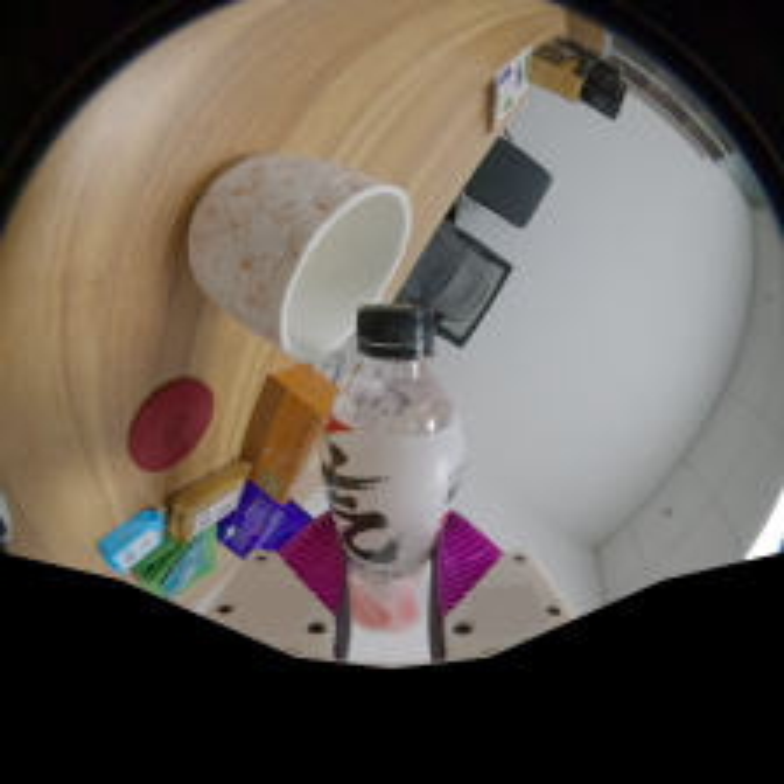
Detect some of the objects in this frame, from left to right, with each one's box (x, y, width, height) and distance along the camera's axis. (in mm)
dark red round coaster: [130, 378, 84, 94], 185 mm
green snack packet: [161, 525, 56, 73], 288 mm
cardboard box: [168, 462, 84, 84], 267 mm
blue snack packet: [217, 483, 95, 77], 365 mm
purple snack packet: [217, 483, 59, 77], 358 mm
cardboard box: [242, 364, 98, 140], 292 mm
purple snack packet: [256, 500, 56, 50], 375 mm
black chair: [396, 220, 115, 126], 1037 mm
black chair: [462, 136, 91, 92], 1044 mm

